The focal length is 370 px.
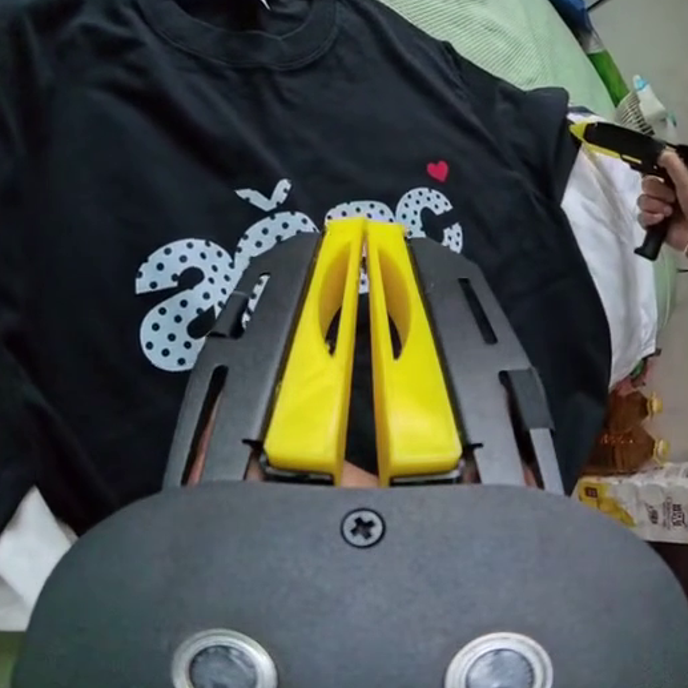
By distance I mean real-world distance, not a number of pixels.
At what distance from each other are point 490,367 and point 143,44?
296mm

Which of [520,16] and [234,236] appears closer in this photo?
[234,236]

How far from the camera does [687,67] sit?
613 mm

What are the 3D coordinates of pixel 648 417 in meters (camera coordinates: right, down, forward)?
(1.063, 0.333, 1.078)

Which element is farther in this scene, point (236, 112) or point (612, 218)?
point (612, 218)

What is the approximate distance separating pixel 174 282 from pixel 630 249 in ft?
1.80

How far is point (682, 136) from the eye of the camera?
73.3 centimetres

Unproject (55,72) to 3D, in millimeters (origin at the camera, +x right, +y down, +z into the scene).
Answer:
(-198, -159, 158)

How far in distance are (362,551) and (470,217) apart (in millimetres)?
361

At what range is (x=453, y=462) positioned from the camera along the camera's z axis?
6.9cm

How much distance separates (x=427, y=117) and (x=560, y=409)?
35.7 centimetres

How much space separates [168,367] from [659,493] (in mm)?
1552

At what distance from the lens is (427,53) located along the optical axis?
1.119 feet

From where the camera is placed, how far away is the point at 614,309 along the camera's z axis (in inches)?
15.54

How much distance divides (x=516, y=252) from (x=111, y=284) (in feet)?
1.25

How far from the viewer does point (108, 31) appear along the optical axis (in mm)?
170

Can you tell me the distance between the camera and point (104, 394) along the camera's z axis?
0.643 ft

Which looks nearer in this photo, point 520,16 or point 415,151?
point 415,151

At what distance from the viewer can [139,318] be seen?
208 millimetres

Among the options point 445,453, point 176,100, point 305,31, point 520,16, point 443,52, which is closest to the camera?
point 445,453

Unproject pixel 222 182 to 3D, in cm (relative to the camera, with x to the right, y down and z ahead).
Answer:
(-8.6, -10.7, 23.5)

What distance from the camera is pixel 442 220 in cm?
33.5

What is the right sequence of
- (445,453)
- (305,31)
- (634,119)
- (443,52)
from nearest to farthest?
(445,453)
(305,31)
(443,52)
(634,119)
